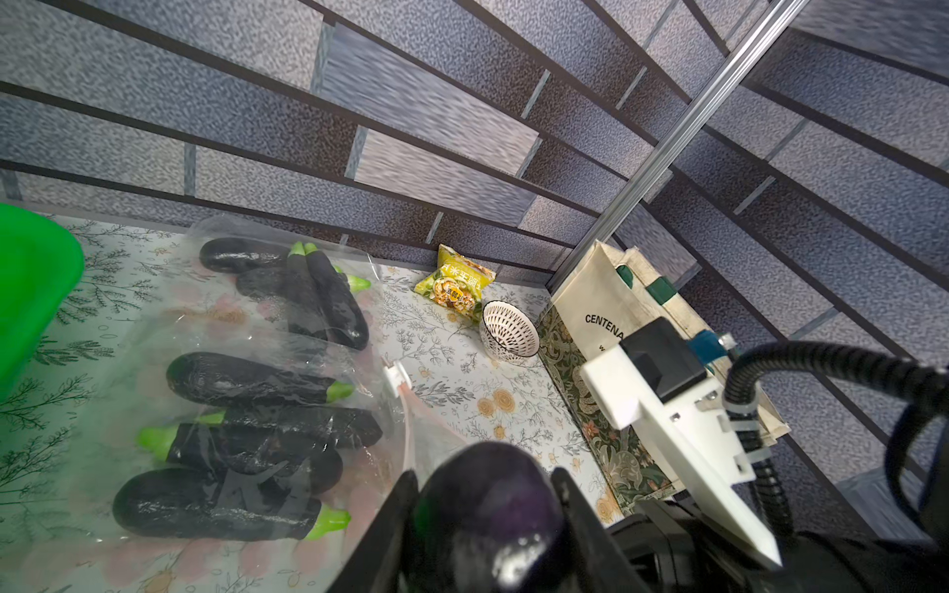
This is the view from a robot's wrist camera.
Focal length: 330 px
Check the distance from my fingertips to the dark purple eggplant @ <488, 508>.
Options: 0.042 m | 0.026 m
0.026 m
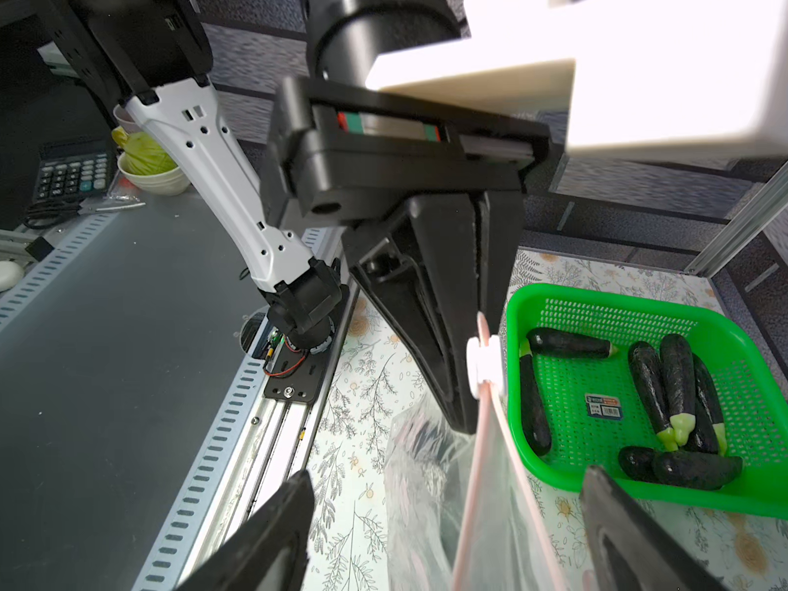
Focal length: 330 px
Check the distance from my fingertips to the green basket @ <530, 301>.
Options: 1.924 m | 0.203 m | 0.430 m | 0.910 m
0.430 m
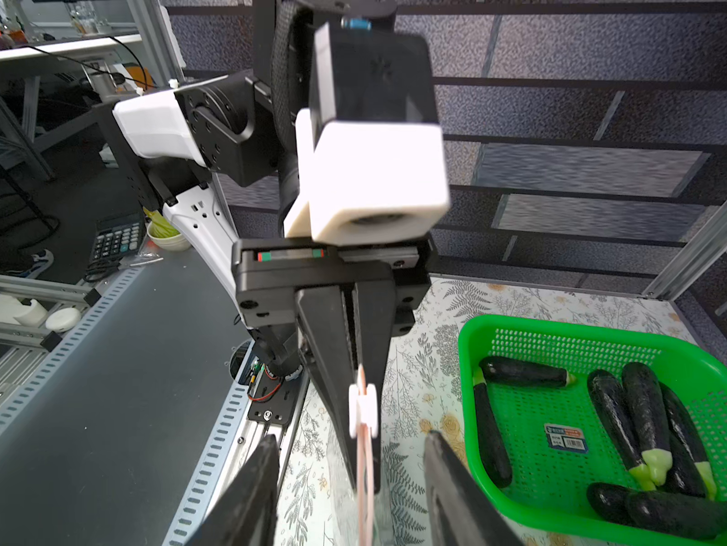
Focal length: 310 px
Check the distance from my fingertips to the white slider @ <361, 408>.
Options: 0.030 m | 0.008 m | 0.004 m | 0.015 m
0.030 m
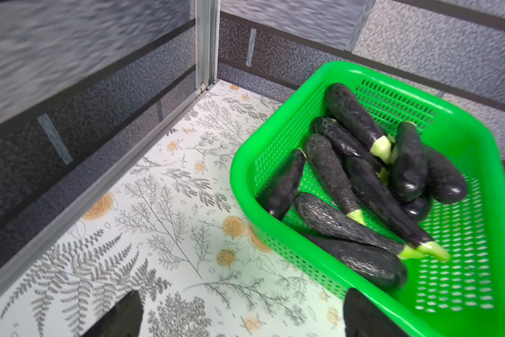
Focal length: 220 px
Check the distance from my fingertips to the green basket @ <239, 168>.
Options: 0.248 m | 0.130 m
0.130 m
